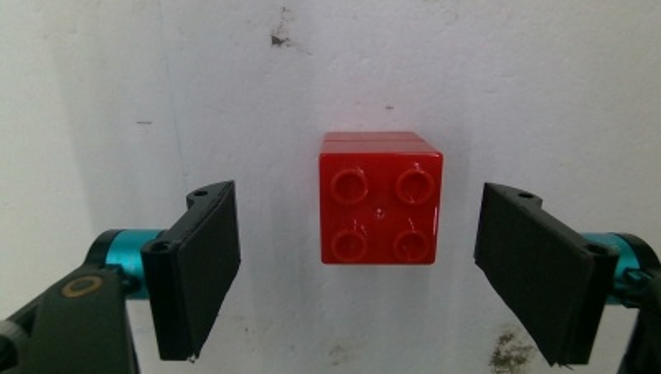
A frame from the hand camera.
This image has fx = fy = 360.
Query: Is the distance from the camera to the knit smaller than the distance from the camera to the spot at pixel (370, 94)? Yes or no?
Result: I don't see the knit anywhere in the frame.
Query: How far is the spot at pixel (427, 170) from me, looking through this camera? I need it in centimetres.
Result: 8.5 centimeters.
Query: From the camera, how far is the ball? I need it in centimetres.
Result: I can't answer that: there isn't a ball in the photo.
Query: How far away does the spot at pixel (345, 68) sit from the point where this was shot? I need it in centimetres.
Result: 11.9 centimeters.
